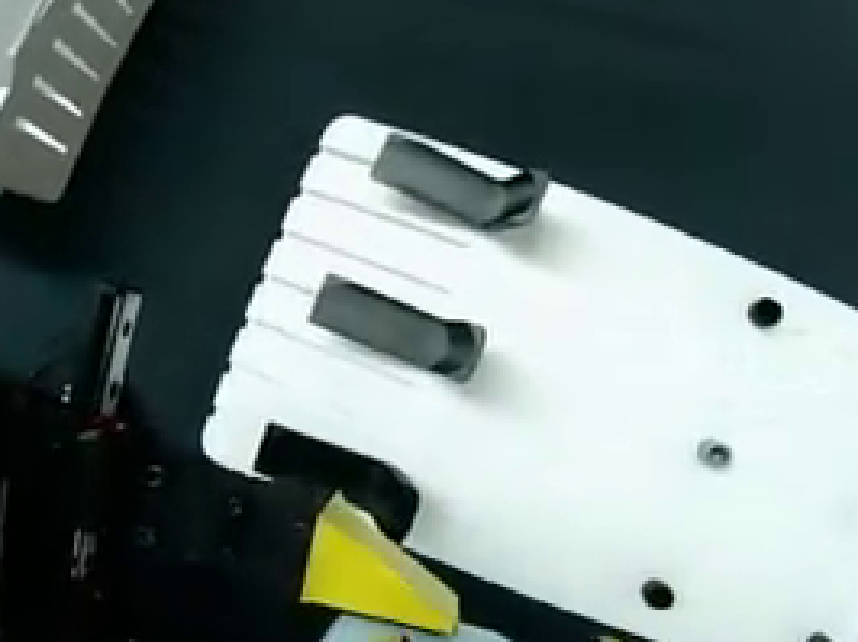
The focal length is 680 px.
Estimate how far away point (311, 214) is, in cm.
27.4
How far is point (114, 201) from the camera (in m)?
0.288
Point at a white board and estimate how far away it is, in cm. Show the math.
Position in the image: (572, 482)
Opposite edges: (507, 585), (656, 228)
Apparent size = √((656 − 507)² + (585 − 228)²) = 387 px
Actual size ≈ 15.7 cm
Distance from the camera = focal length × actual size / apparent size = 680 × 15.7 / 387 = 27.6 cm
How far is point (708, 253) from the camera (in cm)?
26.6
